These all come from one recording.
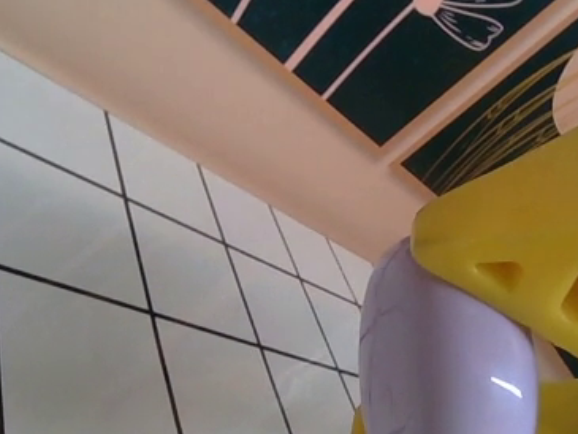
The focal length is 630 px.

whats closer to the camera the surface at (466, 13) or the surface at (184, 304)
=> the surface at (184, 304)
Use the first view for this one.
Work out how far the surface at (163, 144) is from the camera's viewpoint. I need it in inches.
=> approximately 22.1 inches
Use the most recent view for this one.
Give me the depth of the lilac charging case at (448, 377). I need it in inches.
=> approximately 3.4 inches
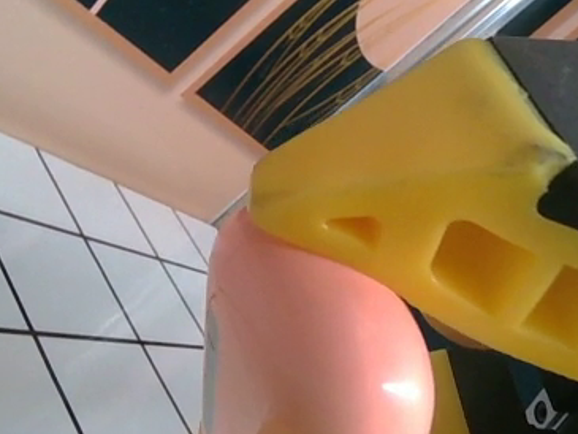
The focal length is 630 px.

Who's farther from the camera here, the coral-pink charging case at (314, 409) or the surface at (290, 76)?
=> the surface at (290, 76)
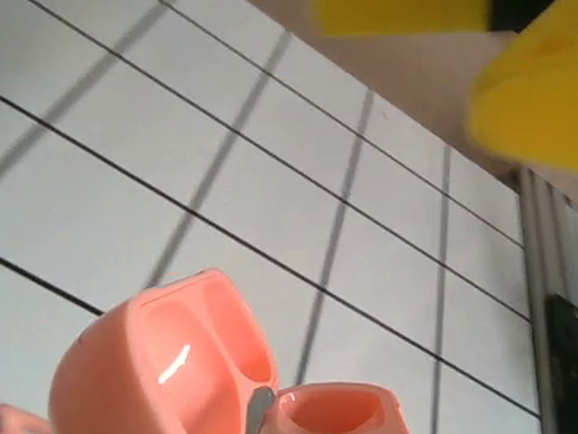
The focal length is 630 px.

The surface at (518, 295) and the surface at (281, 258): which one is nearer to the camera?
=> the surface at (281, 258)
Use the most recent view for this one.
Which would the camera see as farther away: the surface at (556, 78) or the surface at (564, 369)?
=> the surface at (564, 369)
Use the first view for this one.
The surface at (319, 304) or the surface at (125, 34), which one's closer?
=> the surface at (125, 34)
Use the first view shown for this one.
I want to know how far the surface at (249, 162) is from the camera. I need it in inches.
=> approximately 25.0 inches
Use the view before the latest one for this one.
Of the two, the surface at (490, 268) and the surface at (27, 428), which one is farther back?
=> the surface at (27, 428)
